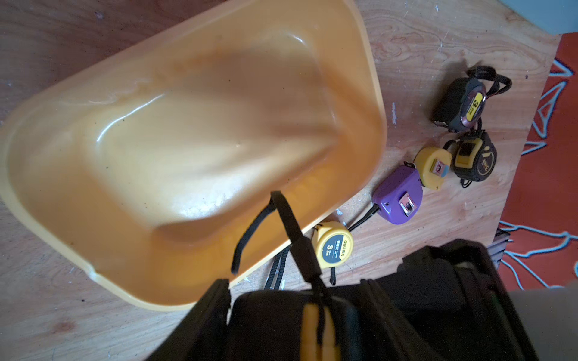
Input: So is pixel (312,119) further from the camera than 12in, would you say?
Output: no
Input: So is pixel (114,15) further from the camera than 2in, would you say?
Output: yes
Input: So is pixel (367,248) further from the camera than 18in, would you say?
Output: no
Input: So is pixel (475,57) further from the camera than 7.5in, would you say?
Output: yes
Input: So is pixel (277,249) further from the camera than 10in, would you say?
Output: no
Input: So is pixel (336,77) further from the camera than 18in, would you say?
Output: no
